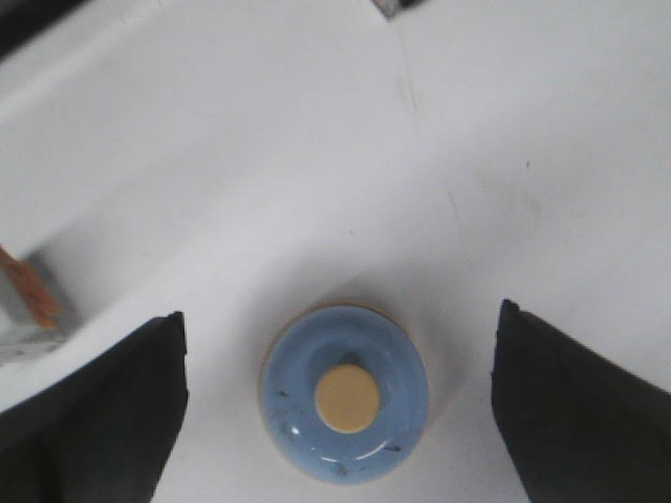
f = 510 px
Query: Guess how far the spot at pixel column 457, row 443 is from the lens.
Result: approx. 0.188 metres
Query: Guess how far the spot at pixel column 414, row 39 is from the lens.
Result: approx. 0.222 metres
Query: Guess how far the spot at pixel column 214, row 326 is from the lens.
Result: approx. 0.198 metres
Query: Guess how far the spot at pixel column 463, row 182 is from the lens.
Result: approx. 0.209 metres
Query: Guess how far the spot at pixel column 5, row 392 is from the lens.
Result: approx. 0.193 metres
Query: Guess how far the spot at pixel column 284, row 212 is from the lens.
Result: approx. 0.207 metres
